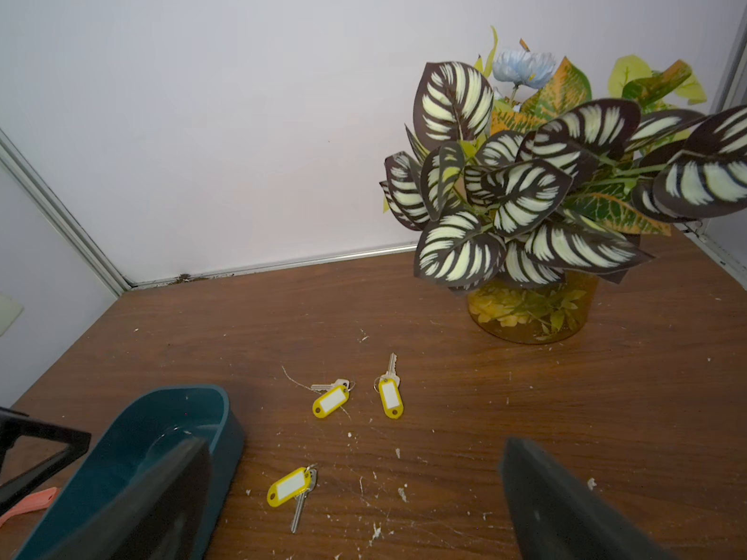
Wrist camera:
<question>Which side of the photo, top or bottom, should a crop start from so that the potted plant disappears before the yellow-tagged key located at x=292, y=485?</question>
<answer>Top</answer>
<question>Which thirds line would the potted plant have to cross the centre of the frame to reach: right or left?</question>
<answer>Left</answer>
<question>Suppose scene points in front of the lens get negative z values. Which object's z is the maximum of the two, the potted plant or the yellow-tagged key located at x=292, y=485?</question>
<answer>The potted plant</answer>
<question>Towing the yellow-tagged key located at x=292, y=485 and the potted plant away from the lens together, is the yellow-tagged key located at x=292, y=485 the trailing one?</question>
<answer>No</answer>
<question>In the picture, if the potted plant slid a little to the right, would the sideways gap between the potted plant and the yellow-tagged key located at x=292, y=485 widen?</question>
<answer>Yes</answer>
